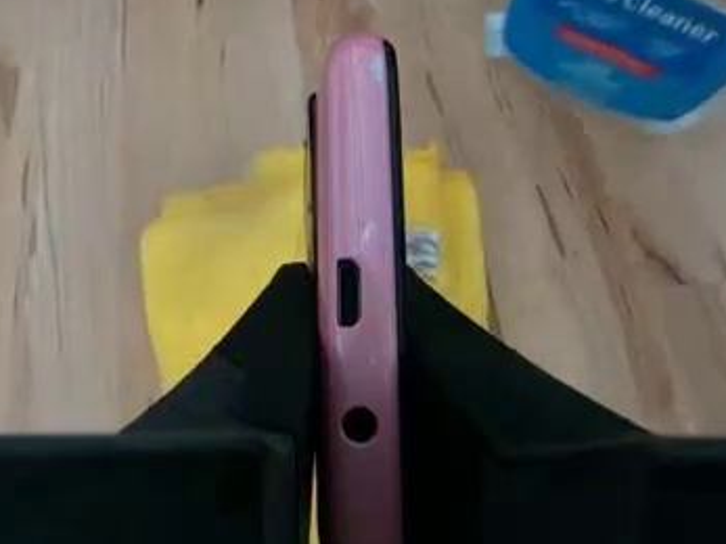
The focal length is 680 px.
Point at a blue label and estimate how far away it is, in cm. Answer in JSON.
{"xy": [628, 42], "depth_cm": 28.5}
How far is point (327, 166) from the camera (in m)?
0.088
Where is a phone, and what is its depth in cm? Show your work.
Position in the image: (358, 256)
Opposite edges: (319, 295), (403, 292)
Apparent size = √((403 - 319)² + (295 - 292)²) = 84 px
Real size ≈ 1.0 cm
Distance = focal length × real size / apparent size = 680 × 1.0 / 84 = 8.1 cm
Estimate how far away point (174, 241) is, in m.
0.272
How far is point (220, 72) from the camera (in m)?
0.340
